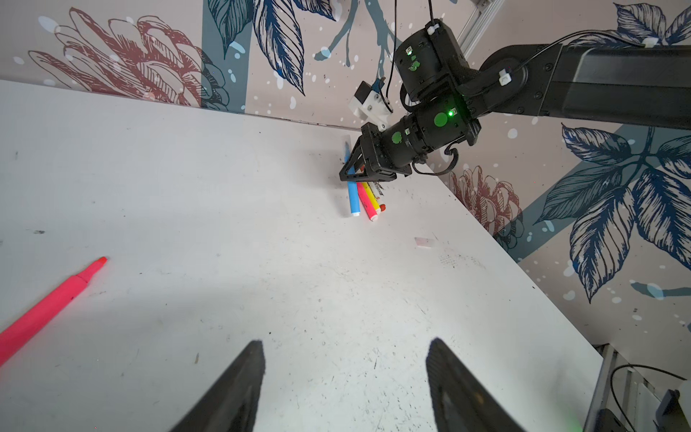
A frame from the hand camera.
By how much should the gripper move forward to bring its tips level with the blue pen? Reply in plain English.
Along the gripper's pointing direction, the blue pen lies ahead of the fingertips by 33cm.
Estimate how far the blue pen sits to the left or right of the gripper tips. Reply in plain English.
With respect to the gripper tips, the lateral displacement of the blue pen is 2cm to the right.
